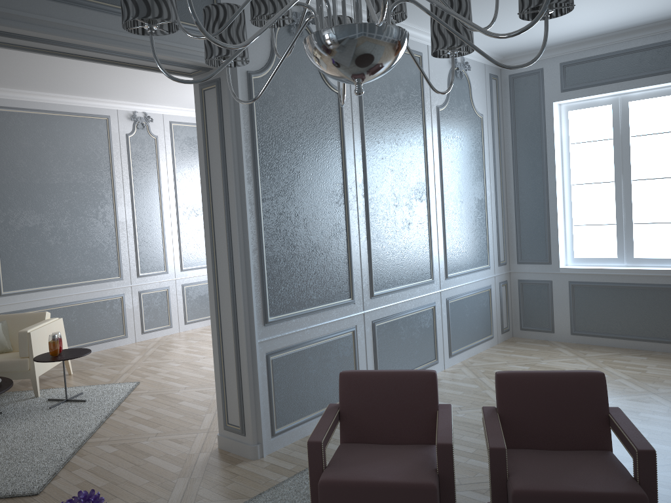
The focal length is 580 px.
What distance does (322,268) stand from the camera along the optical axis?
3706 mm

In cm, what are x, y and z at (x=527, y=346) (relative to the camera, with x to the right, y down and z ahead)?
(179, 98, 541)

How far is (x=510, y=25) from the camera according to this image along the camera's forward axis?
15.0ft

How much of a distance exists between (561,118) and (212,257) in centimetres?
380

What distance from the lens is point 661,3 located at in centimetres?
427

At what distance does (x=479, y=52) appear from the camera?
4.27 ft

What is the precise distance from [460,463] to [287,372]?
109 cm

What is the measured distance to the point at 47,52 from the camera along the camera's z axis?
2665 mm

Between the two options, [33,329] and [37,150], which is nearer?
[33,329]

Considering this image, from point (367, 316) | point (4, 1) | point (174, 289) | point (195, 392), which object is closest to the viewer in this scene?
point (4, 1)

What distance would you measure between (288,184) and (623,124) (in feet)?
11.1

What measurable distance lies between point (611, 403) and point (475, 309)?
5.22 feet

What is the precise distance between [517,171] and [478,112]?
2.56ft

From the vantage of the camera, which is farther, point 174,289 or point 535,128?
point 174,289

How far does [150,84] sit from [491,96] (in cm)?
335

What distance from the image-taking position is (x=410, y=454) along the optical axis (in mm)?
2412

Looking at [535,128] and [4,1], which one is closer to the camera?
[4,1]

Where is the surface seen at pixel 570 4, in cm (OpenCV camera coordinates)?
(51, -52, 127)

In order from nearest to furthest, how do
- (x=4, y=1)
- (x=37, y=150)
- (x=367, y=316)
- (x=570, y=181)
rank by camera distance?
1. (x=4, y=1)
2. (x=367, y=316)
3. (x=570, y=181)
4. (x=37, y=150)

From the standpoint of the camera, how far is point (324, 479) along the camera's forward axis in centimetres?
220

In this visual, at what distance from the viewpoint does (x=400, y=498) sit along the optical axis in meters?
2.13

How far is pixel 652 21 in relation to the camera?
4.72 metres

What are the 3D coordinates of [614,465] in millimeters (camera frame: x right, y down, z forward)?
(1053, 847, 2195)
